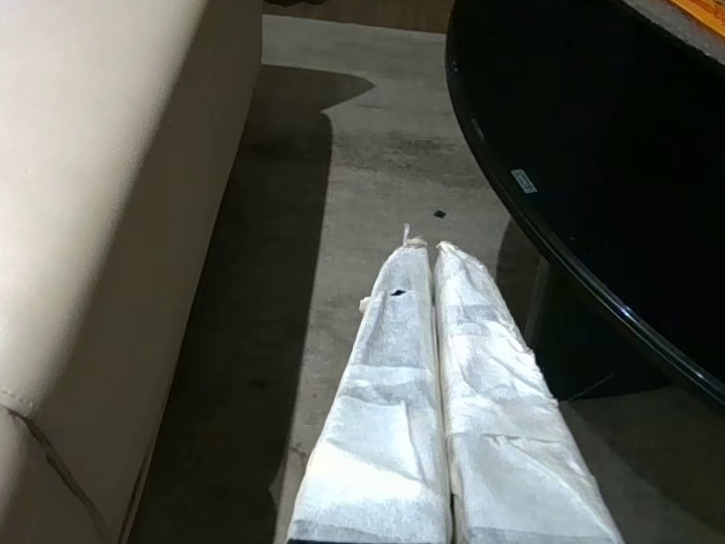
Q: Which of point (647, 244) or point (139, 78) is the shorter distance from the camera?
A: point (647, 244)
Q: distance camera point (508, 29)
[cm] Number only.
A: 64.0
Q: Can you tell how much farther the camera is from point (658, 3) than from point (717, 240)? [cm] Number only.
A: 23.1
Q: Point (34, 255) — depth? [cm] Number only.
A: 40.9
